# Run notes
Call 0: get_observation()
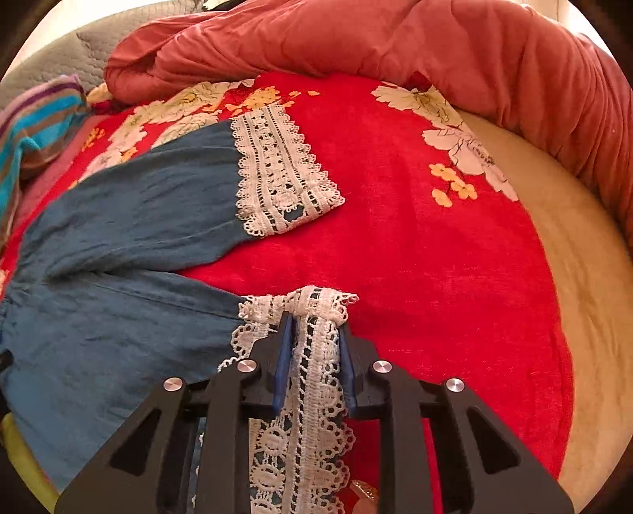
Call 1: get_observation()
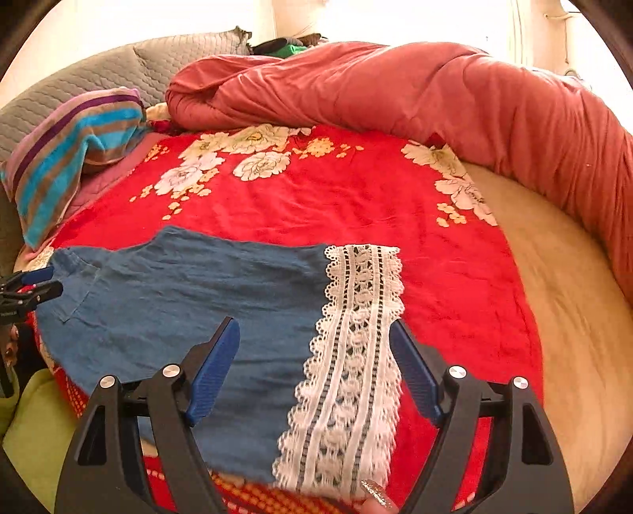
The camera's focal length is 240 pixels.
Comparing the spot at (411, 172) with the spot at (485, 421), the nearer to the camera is the spot at (485, 421).
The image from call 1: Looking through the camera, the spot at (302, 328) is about 19.0 cm away.
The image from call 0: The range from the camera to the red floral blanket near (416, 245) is 13.5 cm.
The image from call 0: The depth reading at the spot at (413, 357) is 10.1 cm.
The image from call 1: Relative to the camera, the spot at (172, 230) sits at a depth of 27.8 cm.
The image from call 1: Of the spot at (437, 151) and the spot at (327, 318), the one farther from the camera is the spot at (437, 151).
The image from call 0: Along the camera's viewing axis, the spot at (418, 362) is 9.8 cm out.
